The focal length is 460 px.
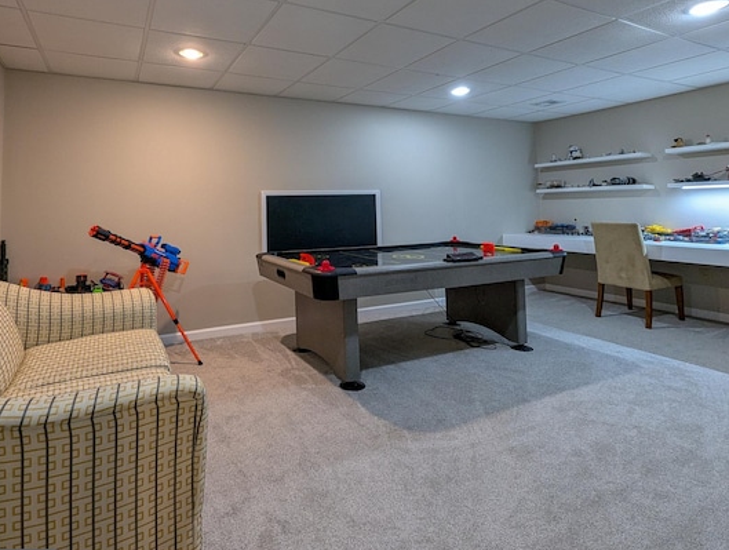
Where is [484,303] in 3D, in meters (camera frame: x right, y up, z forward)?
(1.06, -0.25, 3.99)

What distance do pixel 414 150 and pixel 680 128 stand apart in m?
2.78

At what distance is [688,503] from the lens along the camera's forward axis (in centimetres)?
171

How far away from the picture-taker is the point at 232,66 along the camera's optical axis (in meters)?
3.49

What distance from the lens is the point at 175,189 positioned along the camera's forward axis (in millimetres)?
4112

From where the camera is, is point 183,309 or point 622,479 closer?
point 622,479

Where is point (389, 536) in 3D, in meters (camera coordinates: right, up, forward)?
(0.09, -0.91, 1.63)

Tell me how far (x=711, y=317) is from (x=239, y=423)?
4.52 metres

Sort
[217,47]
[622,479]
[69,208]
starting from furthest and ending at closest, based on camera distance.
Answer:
[69,208] > [217,47] > [622,479]

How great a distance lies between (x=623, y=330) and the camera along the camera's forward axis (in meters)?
4.08

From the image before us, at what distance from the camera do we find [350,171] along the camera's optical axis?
189 inches

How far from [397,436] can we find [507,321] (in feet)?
5.85

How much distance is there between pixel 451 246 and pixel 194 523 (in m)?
3.77

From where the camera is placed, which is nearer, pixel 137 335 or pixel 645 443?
pixel 645 443

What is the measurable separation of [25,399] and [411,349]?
285cm

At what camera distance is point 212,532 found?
1708 mm

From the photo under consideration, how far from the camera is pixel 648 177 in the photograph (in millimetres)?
4844

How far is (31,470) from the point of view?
1.16m

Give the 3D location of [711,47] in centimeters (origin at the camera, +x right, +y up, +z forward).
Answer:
(253, 165, 311)

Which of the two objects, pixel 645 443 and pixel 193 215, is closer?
pixel 645 443

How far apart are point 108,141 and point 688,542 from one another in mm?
4437

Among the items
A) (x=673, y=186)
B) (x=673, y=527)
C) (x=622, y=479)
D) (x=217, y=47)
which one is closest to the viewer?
(x=673, y=527)

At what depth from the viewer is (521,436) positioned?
227cm
